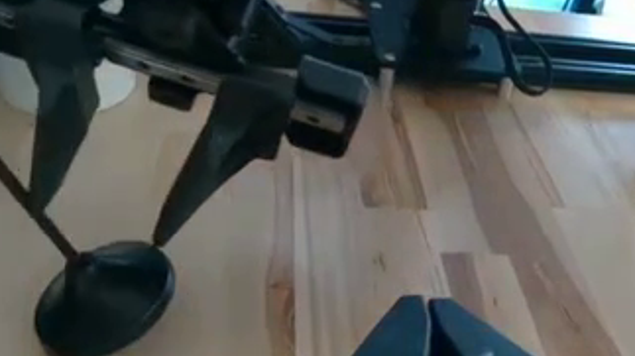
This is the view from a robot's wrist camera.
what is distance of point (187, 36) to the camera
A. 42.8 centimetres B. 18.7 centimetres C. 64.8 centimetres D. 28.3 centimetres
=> D. 28.3 centimetres
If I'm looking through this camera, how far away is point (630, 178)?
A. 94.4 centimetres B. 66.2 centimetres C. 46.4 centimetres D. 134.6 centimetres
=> C. 46.4 centimetres
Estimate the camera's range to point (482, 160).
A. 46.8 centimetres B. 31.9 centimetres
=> A. 46.8 centimetres
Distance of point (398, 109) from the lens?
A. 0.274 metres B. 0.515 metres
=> B. 0.515 metres
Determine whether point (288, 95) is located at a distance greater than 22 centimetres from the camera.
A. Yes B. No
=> A. Yes
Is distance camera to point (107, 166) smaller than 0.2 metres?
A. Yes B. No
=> B. No
